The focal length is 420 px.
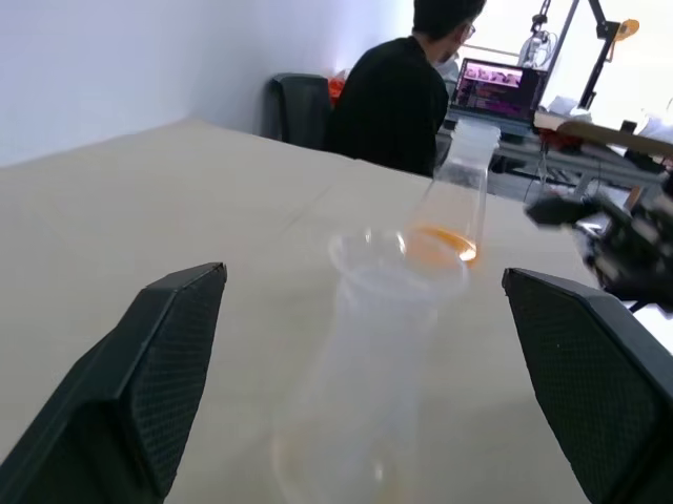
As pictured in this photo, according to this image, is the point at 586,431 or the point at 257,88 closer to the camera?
the point at 586,431

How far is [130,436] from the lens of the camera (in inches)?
2.30

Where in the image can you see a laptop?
[494, 89]

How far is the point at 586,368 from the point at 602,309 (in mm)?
10

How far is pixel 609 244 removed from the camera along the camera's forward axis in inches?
10.68

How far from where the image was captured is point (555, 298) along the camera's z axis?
3.12 inches

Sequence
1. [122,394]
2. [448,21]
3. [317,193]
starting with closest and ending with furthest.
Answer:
1. [122,394]
2. [317,193]
3. [448,21]

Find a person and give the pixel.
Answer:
[395, 96]

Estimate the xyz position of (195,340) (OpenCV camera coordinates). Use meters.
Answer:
(-0.027, 0.017, 0.079)

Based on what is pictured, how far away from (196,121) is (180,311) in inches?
34.04

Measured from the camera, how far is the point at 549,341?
81 mm

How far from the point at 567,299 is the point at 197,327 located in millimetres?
70

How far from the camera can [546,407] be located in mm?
82

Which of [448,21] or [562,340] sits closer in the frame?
[562,340]

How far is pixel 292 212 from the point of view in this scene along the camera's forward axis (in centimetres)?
53.5

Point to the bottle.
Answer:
[363,399]

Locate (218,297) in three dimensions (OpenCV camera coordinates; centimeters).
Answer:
(-2.8, 1.0, 9.7)

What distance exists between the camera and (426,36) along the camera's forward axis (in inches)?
37.88

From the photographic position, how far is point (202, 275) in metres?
0.087
